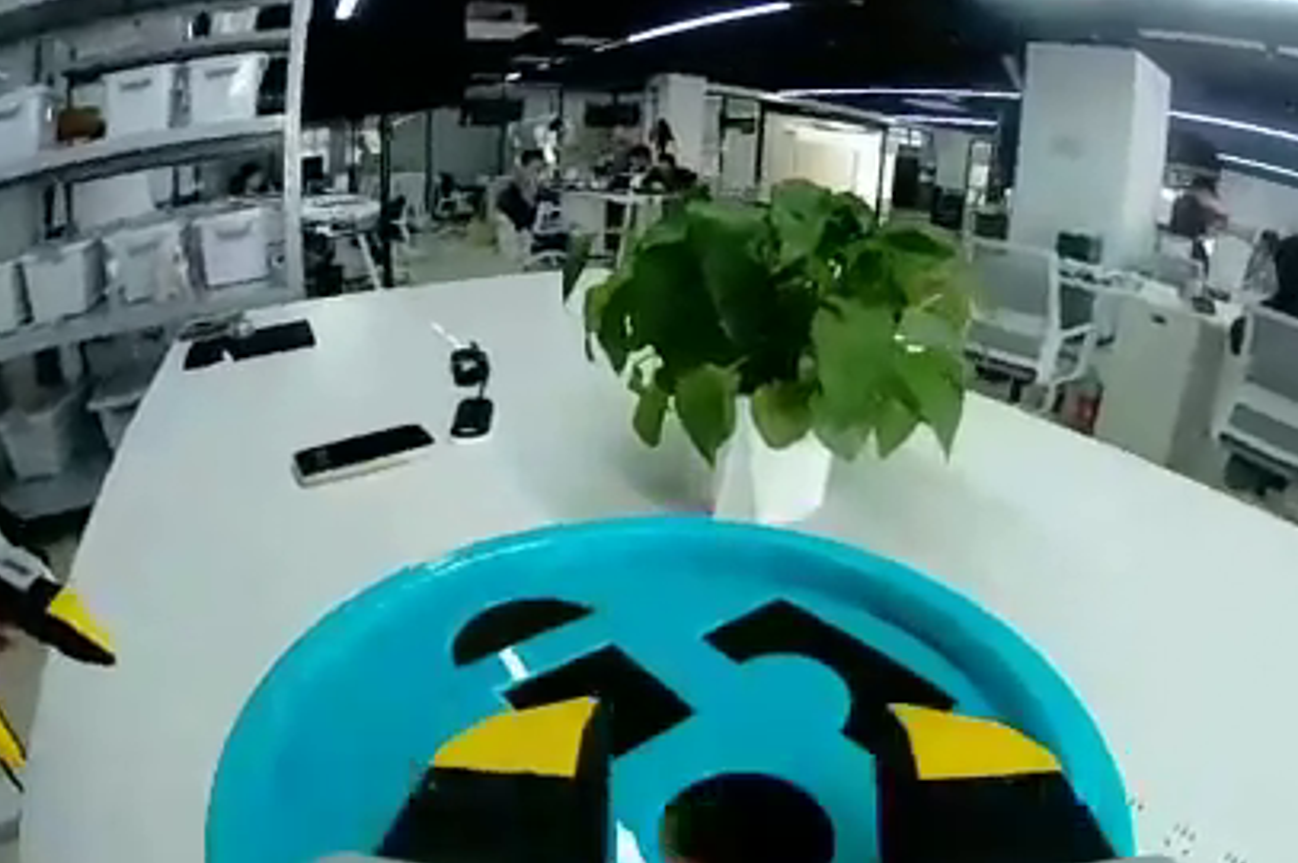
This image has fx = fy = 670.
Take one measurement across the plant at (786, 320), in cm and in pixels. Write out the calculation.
True size ~ 32.7 cm
Edges: (586, 329), (966, 313)
Apparent size = sqrt((966 - 586)**2 + (329 - 313)**2) = 380 px
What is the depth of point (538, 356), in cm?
108.0
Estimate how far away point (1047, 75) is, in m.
4.586
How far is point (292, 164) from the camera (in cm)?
167.3
